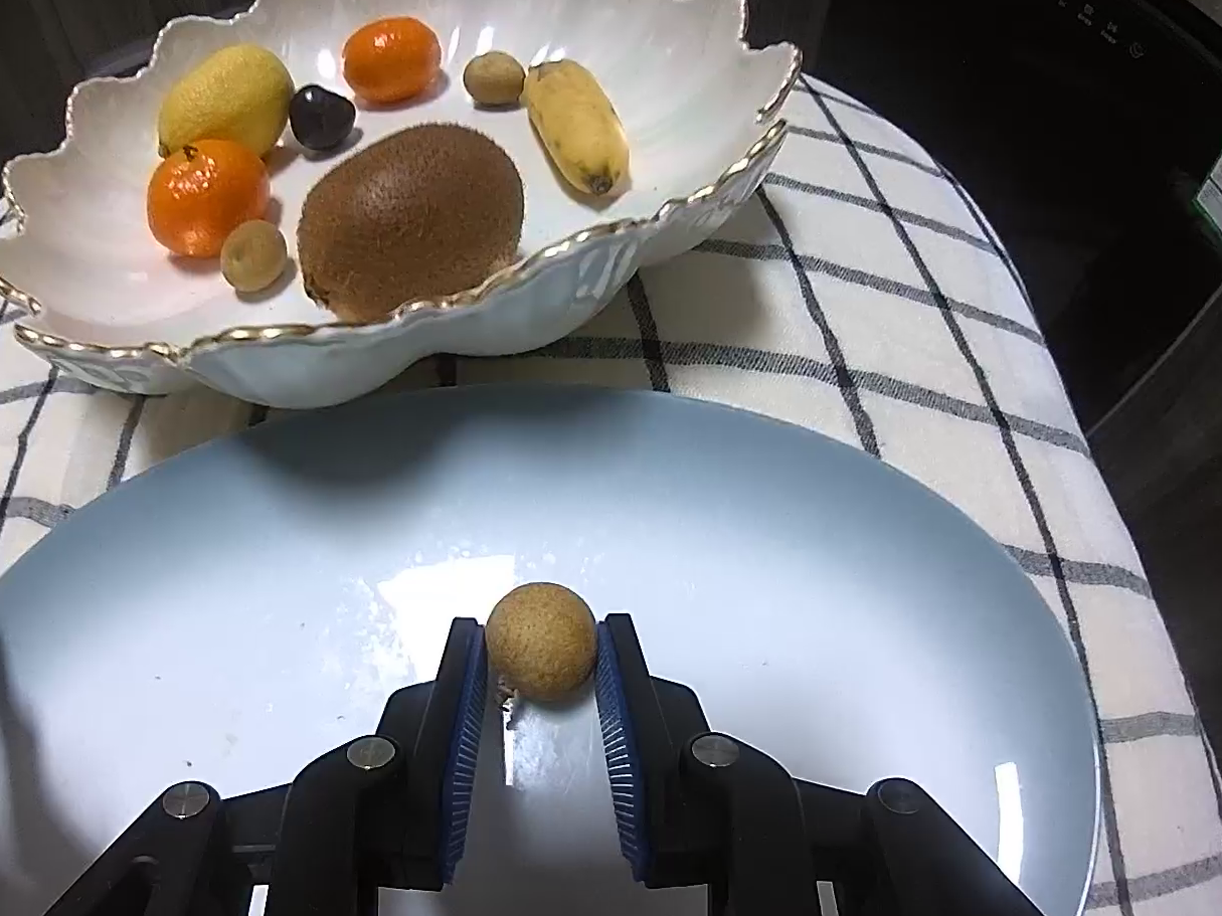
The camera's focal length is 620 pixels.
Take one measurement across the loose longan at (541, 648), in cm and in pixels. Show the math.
Real size ≈ 2.4 cm
Endpoints: (541, 582), (541, 702)
Apparent size = 702 − 582 = 120 px
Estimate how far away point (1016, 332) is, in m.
0.187
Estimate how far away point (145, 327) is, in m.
0.170
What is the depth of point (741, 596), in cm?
13.8
